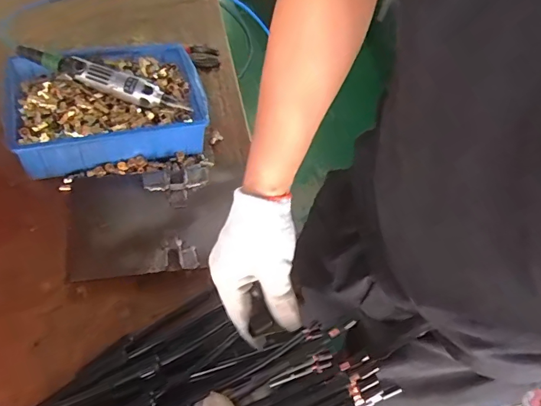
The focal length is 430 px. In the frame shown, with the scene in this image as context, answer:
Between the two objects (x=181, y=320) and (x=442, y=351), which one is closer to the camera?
(x=442, y=351)

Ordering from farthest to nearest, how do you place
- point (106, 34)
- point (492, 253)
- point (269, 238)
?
1. point (106, 34)
2. point (269, 238)
3. point (492, 253)

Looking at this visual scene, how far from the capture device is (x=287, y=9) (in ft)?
1.329

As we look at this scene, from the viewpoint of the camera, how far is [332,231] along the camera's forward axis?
621mm

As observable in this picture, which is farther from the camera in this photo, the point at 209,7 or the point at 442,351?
the point at 209,7

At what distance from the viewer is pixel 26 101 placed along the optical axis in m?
0.633

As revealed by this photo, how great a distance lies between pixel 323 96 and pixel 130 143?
343 millimetres

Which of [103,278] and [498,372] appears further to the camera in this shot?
[103,278]

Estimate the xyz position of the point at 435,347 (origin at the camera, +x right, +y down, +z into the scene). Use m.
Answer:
(0.184, 0.161, 0.492)

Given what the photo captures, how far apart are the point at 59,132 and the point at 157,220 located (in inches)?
7.78

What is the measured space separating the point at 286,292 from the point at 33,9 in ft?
2.518

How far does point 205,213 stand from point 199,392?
25.9 centimetres

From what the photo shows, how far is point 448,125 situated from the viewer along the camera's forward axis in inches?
11.19

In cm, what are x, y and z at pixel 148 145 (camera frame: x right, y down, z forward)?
(-19.1, -8.9, 66.1)

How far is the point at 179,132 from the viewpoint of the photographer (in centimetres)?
65.9

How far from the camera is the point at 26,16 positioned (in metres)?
0.796

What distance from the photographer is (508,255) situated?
276mm

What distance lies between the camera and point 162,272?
591 millimetres

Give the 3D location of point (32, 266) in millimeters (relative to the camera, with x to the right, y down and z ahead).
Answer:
(-326, 87, 571)

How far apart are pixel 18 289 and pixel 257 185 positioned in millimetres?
375

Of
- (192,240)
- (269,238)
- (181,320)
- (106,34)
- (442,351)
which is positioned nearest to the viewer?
(269,238)

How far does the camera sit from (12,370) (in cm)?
50.6

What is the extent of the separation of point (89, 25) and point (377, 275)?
0.773m
